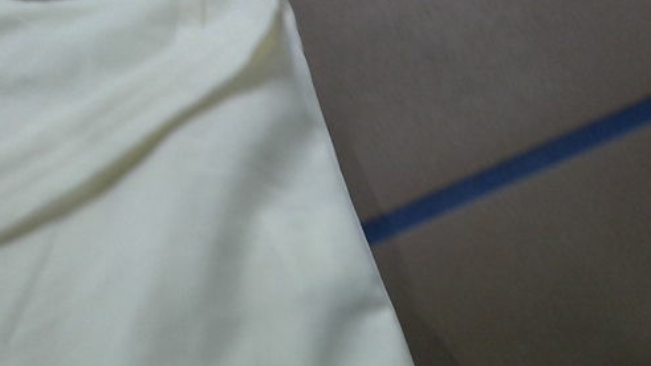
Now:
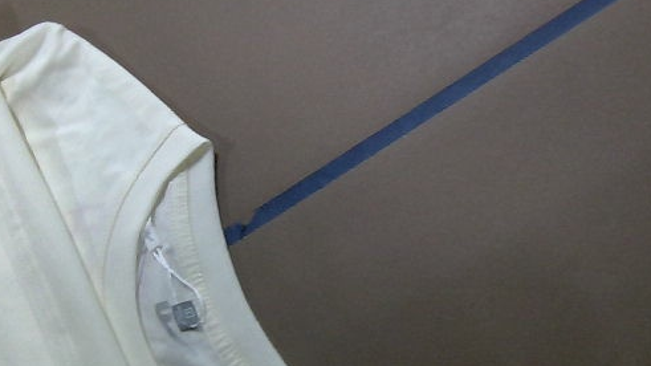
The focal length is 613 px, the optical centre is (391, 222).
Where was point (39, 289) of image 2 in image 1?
out of view
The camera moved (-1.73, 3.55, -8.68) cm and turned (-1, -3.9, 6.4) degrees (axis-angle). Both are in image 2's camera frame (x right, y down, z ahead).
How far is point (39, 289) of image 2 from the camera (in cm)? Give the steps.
Same point in image 1: out of view, so can't triangulate
Depth by eye ≈ 35.2 cm
